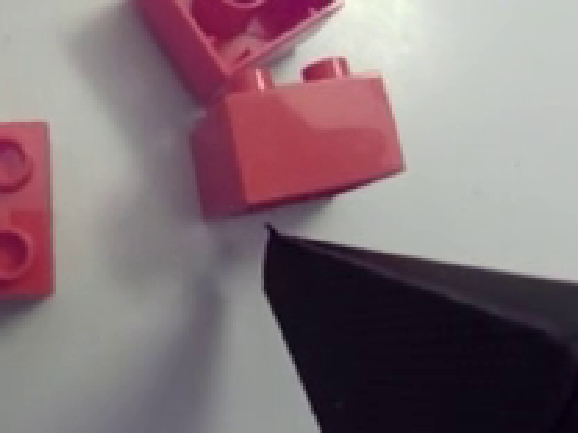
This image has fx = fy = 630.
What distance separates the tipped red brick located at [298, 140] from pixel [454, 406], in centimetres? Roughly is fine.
6 cm
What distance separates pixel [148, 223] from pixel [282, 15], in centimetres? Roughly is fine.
5 cm
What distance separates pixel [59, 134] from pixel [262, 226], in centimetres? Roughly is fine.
5 cm
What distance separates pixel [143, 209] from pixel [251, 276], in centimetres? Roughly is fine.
3 cm
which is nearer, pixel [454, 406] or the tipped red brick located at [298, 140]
Pixel [454, 406], by the look of it.
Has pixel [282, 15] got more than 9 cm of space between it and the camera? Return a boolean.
True
